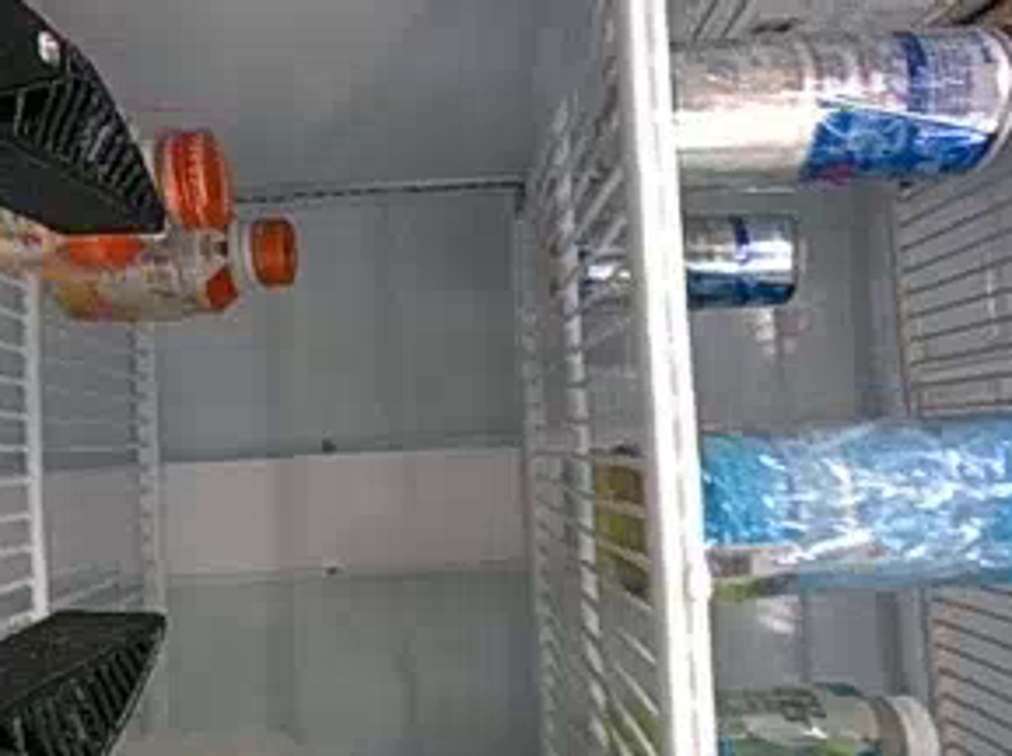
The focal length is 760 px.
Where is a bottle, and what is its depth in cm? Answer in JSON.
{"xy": [891, 502], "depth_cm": 26.6}
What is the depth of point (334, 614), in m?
0.567
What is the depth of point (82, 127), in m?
0.143
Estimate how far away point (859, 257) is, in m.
0.567
